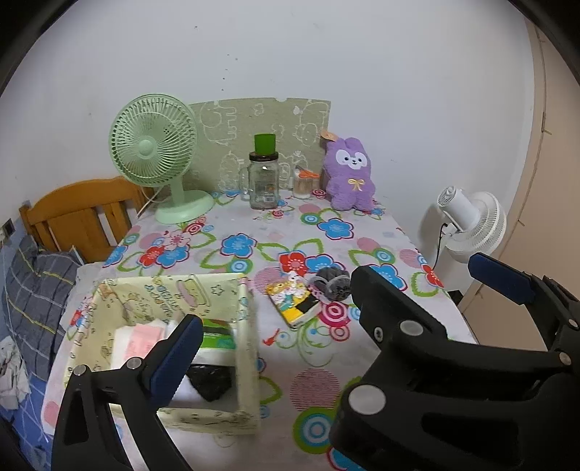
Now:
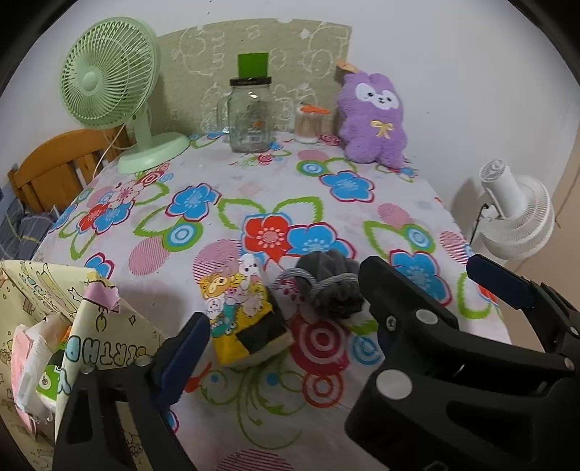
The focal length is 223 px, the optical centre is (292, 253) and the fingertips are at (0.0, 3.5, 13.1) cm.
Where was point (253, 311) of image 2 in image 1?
[301, 296]
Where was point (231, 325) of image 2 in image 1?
[291, 303]
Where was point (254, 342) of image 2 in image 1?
[304, 309]
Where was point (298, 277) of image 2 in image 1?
[317, 281]
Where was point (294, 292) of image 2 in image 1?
[315, 290]
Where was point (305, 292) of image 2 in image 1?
[322, 288]
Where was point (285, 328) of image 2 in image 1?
[317, 302]
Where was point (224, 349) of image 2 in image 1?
[289, 314]
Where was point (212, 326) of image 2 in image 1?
[280, 306]
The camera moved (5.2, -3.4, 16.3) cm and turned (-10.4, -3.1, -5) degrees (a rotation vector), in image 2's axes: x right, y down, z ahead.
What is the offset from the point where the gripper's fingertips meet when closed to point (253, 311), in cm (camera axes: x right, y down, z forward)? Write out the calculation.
In image 1: (301, 296)
Lens distortion: small
Corrected for the turn = (301, 296) rotated by (10.4, 3.1, 5) degrees = (311, 256)
Shift in x = 311 - 253 = 58 px
Pixels from centre = 311 - 292 = 19 px
Depth = (focal length · move right - pixels from centre · move ahead) / shift = (223 · 5.2 - 19 · 16.3) / 58 = (1159.6 - 309.7) / 58 = 849.9 / 58 = 14.7 cm
Right of the camera ≈ -2.6 cm
Down from the camera ≈ 4.0 cm
Offset = (right, down, depth) - fingertips = (-2.6, 4.0, 14.7) - (0.0, 3.5, 13.1) = (-2.6, 0.5, 1.6) cm
Between the fingers? maybe
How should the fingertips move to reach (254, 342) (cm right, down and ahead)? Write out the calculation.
In image 1: (304, 309)
Lens distortion: small
Corrected for the turn = (304, 309) rotated by (10.4, 3.1, 5) degrees = (313, 269)
Shift in y = 269 - 342 = -73 px
Pixels from centre = 269 - 253 = 16 px
Depth = (focal length · move down - pixels from centre · move ahead) / shift = (223 · (-3.4) - 16 · 16.3) / (-73) = (-758.2 - 260.8) / (-73) = -1019 / (-73) = 14.0 cm
Right of the camera ≈ -2.5 cm
Down from the camera ≈ 6.0 cm
Offset = (right, down, depth) - fingertips = (-2.5, 6.0, 14.0) - (0.0, 3.5, 13.1) = (-2.5, 2.5, 0.9) cm
Between the fingers? no
